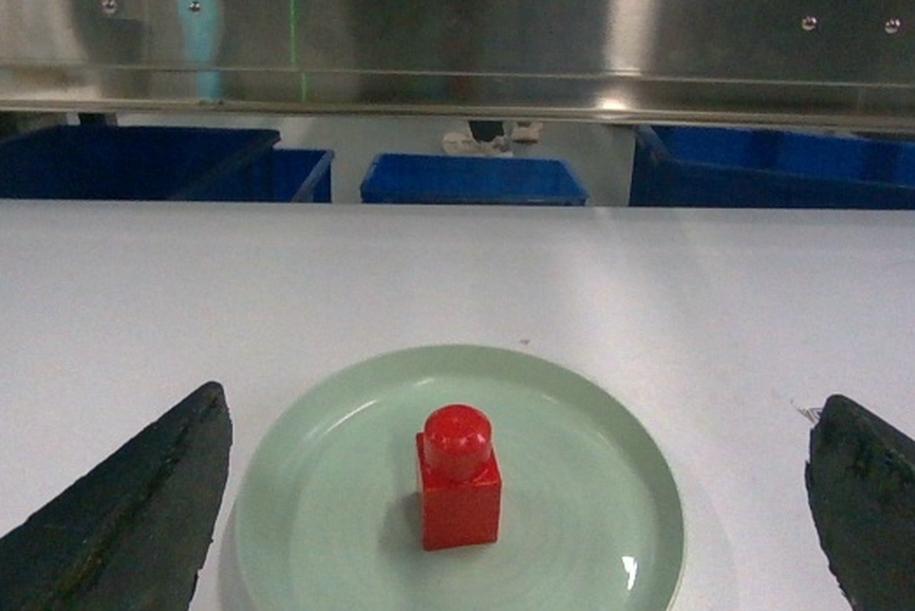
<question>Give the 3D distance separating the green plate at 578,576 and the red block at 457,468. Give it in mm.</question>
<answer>67 mm</answer>
